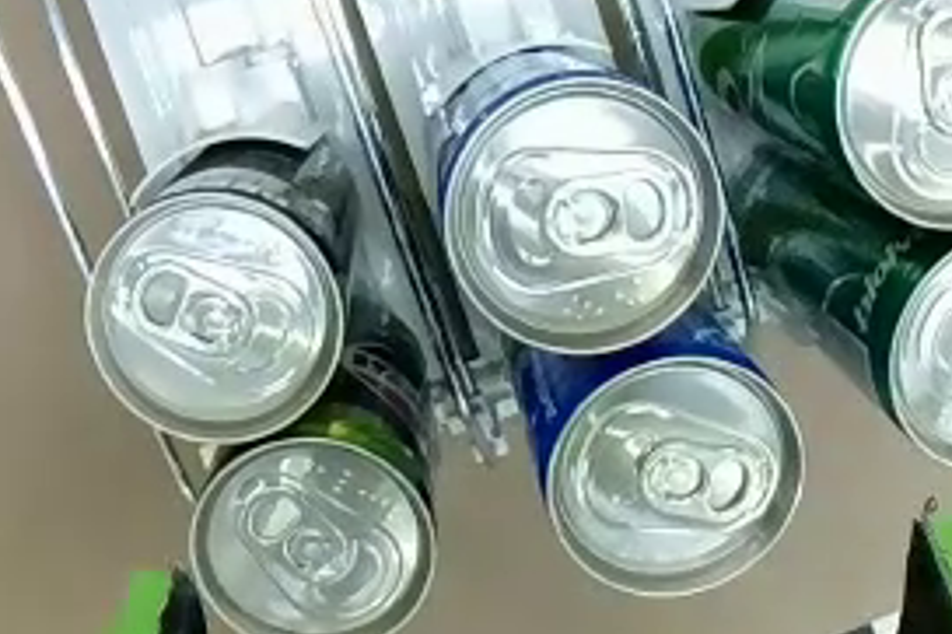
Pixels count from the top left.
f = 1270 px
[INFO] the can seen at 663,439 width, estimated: 5.0cm
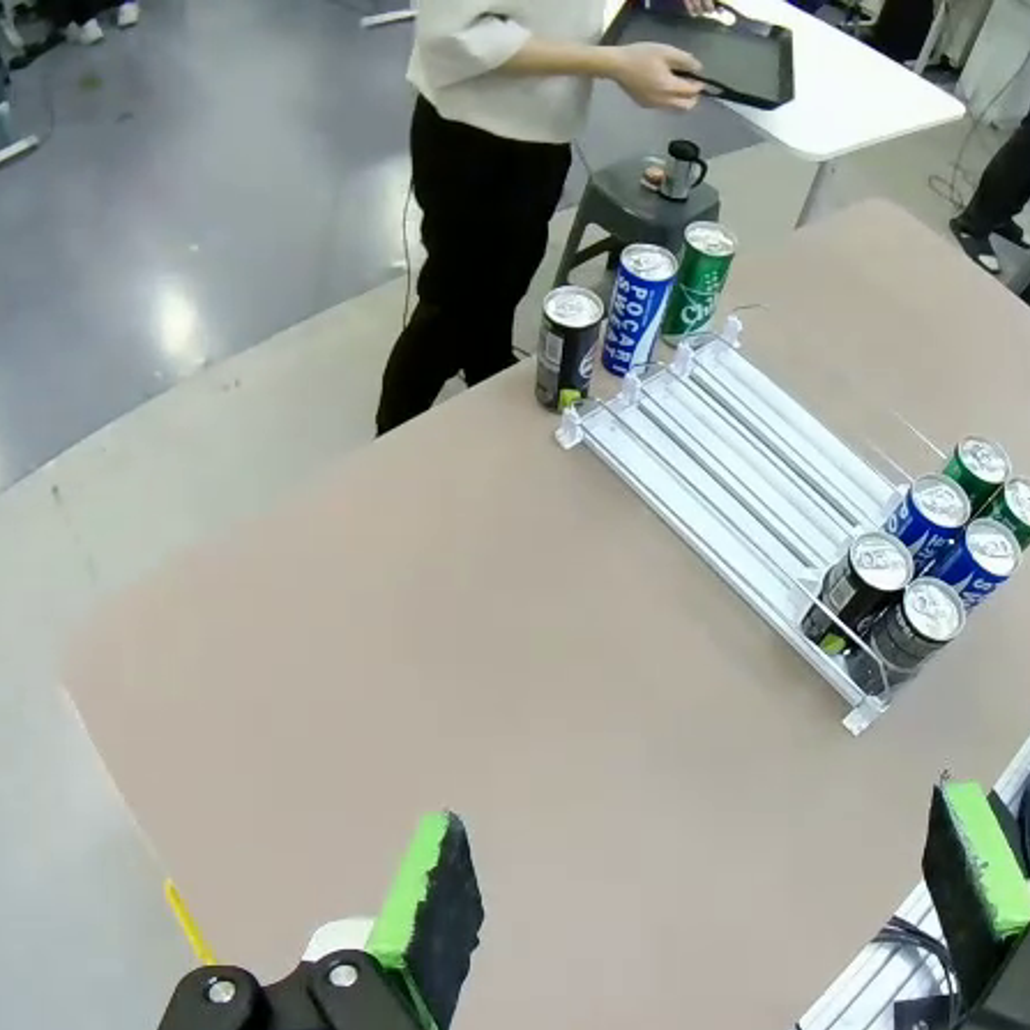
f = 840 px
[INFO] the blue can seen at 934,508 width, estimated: 6.3cm
